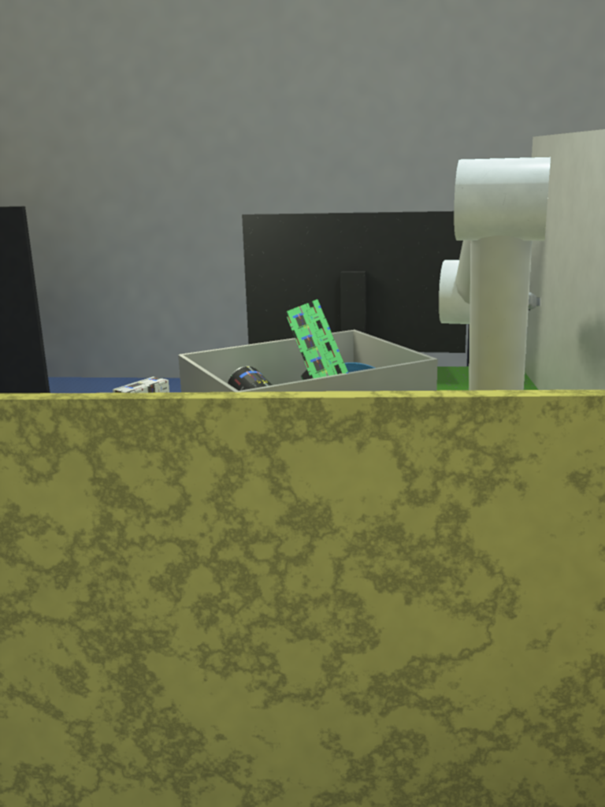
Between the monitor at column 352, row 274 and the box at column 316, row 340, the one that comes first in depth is the box.
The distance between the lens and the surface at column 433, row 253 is 1.71 m.
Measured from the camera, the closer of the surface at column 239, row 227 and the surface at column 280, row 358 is the surface at column 280, row 358.
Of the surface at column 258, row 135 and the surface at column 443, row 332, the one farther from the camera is the surface at column 258, row 135.
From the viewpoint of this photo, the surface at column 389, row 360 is 1.55 m away.
